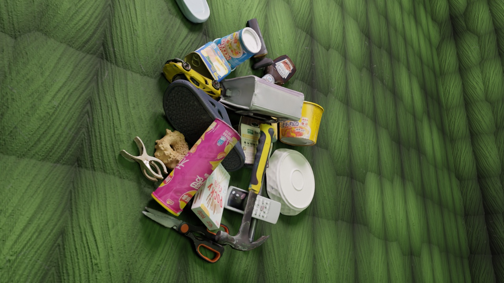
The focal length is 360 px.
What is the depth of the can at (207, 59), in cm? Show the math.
Edge pixels: (197, 48), (220, 81)
Real size across the view ≈ 10.1 cm
Size in pixels = sqrt((220 - 197)^2 + (81 - 48)^2) = 40 px
Depth = focal length * real size / size in pixels = 360 * 10.1 / 40 = 90.9 cm
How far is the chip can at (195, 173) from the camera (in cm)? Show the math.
Edge pixels: (231, 126), (163, 207)
Real size across the view ≈ 22.1 cm
Size in pixels = sqrt((231 - 163)^2 + (207 - 126)^2) = 106 px
Depth = focal length * real size / size in pixels = 360 * 22.1 / 106 = 75.1 cm
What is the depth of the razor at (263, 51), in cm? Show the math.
Edge pixels: (247, 20), (265, 67)
Real size across the view ≈ 15.2 cm
Size in pixels = sqrt((265 - 247)^2 + (67 - 20)^2) = 50 px
Depth = focal length * real size / size in pixels = 360 * 15.2 / 50 = 109.4 cm
